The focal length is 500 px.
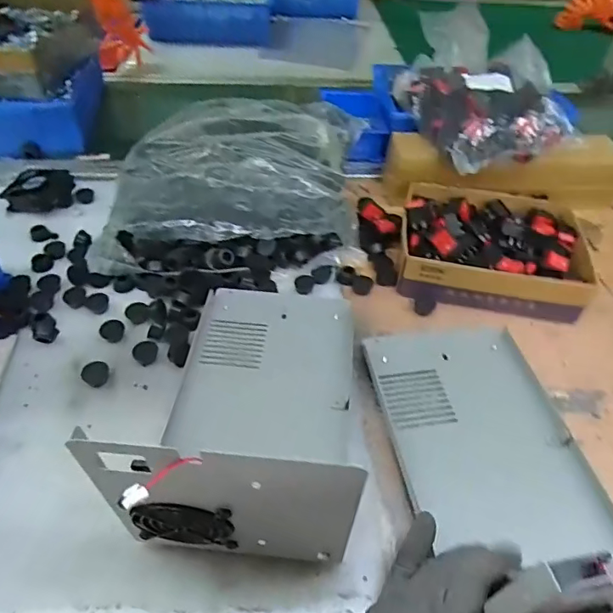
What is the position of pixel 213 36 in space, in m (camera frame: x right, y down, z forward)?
(-0.202, -0.587, 1.080)

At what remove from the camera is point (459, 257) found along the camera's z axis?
0.585 meters

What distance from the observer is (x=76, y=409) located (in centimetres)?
45.8

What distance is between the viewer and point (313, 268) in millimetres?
591

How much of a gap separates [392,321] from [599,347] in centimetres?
22.3

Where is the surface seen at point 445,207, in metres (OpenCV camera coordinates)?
(0.178, -0.127, 0.637)

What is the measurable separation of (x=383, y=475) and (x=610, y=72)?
38.33 inches

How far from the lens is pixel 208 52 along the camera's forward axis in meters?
1.059

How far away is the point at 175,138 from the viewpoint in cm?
65.8

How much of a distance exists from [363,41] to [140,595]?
1.200m

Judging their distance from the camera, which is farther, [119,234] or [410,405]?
[119,234]

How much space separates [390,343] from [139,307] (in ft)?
0.885

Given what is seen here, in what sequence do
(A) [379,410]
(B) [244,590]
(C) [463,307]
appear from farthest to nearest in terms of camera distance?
(C) [463,307] > (A) [379,410] > (B) [244,590]

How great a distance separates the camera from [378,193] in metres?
0.733

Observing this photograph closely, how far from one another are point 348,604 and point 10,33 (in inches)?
33.97

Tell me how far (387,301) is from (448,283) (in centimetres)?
7.0

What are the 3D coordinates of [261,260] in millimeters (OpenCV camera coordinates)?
(-53, -55, 585)

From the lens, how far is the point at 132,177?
2.157 ft

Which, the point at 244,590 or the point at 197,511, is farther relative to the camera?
the point at 244,590

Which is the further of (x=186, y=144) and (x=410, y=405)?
(x=186, y=144)

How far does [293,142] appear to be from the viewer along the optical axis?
65.9 cm

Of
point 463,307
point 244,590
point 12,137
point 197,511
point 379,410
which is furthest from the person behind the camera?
point 12,137

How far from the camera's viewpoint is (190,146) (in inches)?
25.38
